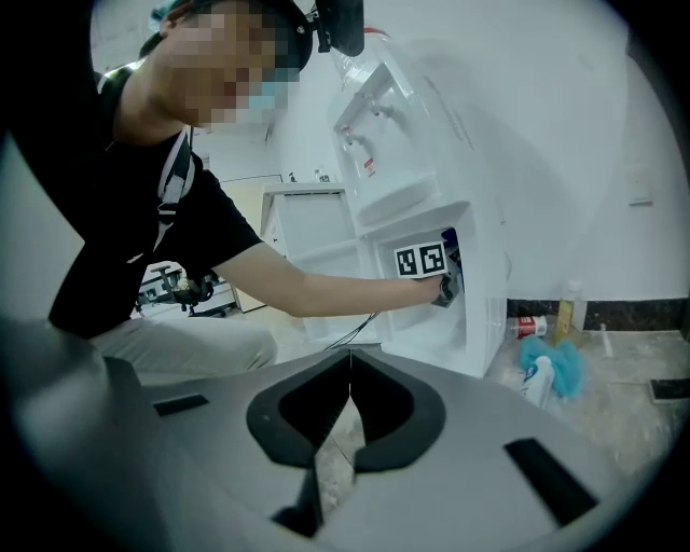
**Question:** Estimate the camera's range to pixel [361, 228]. Answer in cm. Answer in JSON.
**Answer:** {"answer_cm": 42.0}

**Question:** From the camera, how far is pixel [368, 143], in cm? Answer in JSON.
**Answer:** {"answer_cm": 34.3}

**Question:** Tell me the distance from the camera to pixel [485, 220]. Answer in cm. Answer in JSON.
**Answer:** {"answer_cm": 20.9}

**Question:** Which one's nearer, pixel [441, 244] or pixel [447, 183]? Answer in JSON.
**Answer:** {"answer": "pixel [447, 183]"}

**Question:** In this photo, does pixel [313, 286] lie less than 50 centimeters from the point the shot was taken from? Answer in JSON.
**Answer:** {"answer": true}

**Question:** is the camera less than 19 centimeters away from pixel [409, 267]
Answer in JSON.
**Answer:** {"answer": false}

